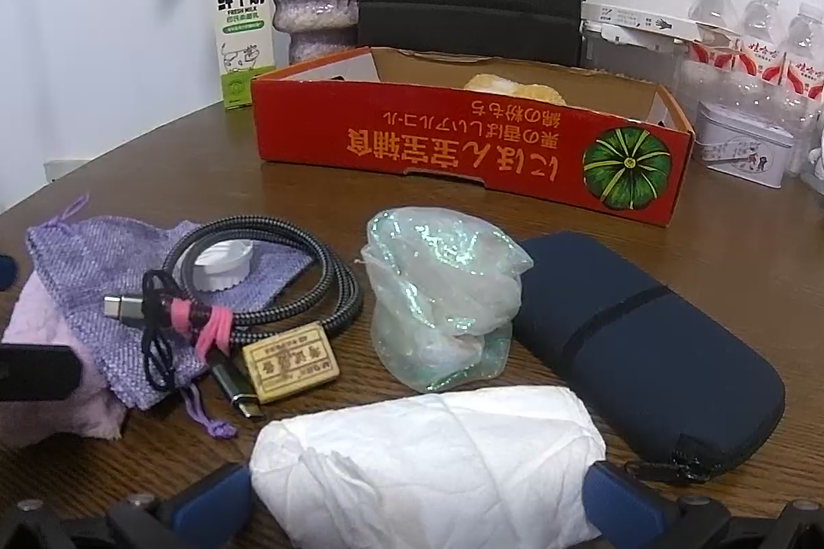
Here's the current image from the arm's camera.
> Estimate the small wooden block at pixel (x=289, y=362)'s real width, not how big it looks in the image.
To fit around the small wooden block at pixel (x=289, y=362), the fingers should spread 1.2 inches.
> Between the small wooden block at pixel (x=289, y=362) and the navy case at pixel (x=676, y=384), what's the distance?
The 3D distance between the small wooden block at pixel (x=289, y=362) and the navy case at pixel (x=676, y=384) comes to 5.4 inches.
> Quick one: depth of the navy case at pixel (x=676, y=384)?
The range from the camera to the navy case at pixel (x=676, y=384) is 6.3 inches.
